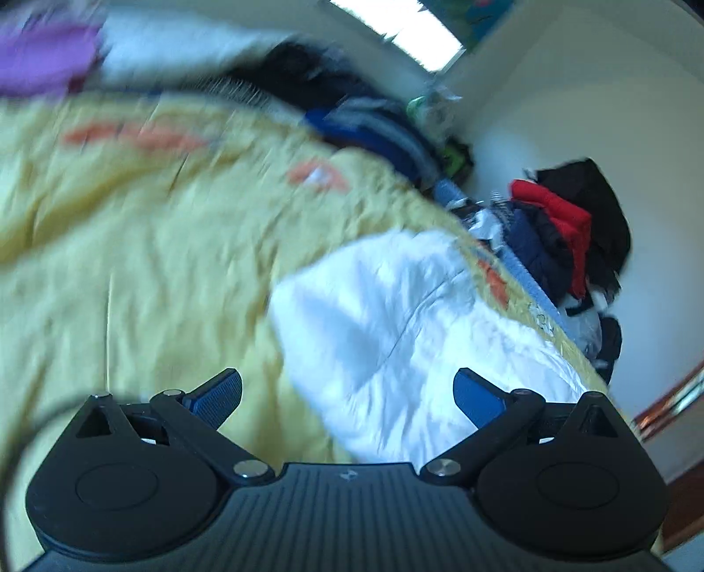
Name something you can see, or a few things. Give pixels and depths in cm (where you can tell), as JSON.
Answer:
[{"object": "white garment", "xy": [396, 317]}, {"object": "window", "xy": [418, 31]}, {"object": "yellow flowered bedspread", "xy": [154, 246], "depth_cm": 19.9}]

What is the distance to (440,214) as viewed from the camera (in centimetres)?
66.4

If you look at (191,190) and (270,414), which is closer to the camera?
(270,414)

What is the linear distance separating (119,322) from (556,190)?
191.9 cm

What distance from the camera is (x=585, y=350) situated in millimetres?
1421

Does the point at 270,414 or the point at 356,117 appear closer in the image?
the point at 270,414

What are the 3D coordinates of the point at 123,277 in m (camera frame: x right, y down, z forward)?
(-0.138, -0.010, 0.169)

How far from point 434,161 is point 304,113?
0.298 m

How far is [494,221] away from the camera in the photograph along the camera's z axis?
2.678ft

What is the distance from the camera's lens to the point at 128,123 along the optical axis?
28.2 cm

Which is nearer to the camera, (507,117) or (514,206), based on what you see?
(514,206)

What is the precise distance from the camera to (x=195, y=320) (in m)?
0.184

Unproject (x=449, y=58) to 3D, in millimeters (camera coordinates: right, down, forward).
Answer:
(742, -1715, 1886)

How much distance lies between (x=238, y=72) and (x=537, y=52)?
9.037 ft

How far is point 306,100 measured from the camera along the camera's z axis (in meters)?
0.656

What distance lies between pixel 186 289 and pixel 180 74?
54.1cm

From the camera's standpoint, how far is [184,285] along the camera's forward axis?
0.194 m

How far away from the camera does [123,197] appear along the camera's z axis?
21.0 centimetres
